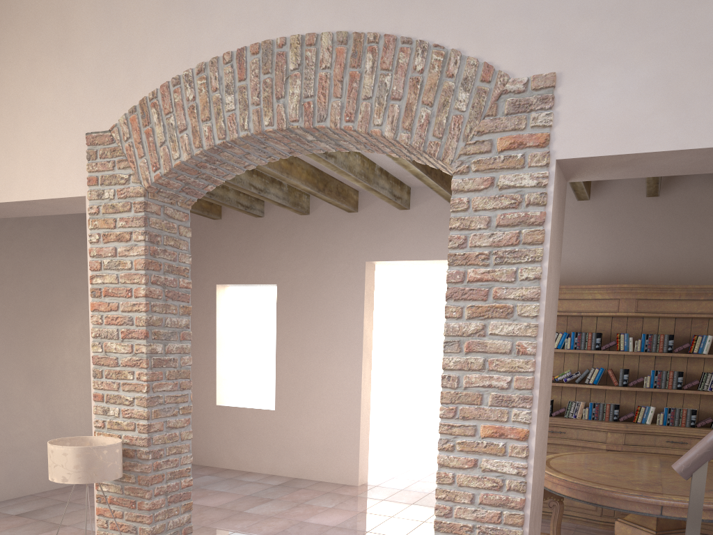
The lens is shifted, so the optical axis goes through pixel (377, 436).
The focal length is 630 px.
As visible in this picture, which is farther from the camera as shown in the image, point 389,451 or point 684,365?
point 389,451

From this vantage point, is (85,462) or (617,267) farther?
(617,267)

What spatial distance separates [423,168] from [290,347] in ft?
8.32

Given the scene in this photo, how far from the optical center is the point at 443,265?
6.24 meters

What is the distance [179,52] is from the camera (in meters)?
3.31

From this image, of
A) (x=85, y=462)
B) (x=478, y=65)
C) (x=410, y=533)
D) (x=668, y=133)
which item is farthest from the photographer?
(x=410, y=533)

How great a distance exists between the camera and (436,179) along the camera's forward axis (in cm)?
492

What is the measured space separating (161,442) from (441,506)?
181 cm

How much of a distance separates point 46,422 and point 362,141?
414 cm

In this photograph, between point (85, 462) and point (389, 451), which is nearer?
point (85, 462)

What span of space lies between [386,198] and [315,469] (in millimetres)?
2779

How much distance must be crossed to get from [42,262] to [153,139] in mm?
2740

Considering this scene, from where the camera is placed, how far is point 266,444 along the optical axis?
6.85 metres

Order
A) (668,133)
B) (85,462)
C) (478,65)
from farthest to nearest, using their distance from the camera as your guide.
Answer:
(85,462) → (478,65) → (668,133)

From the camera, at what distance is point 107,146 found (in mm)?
3567

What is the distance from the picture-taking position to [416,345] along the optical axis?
9.12 m

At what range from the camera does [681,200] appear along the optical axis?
16.5ft

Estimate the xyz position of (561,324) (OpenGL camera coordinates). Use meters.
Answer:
(1.59, 0.97, -5.45)

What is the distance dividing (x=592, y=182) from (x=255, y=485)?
13.5 ft

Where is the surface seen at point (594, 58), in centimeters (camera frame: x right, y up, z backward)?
(87, 152, -255)

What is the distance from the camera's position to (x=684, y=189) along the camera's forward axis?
16.4ft

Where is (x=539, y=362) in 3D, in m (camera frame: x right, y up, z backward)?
(0.71, 0.32, -2.77)

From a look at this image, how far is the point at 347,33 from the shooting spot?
293 cm
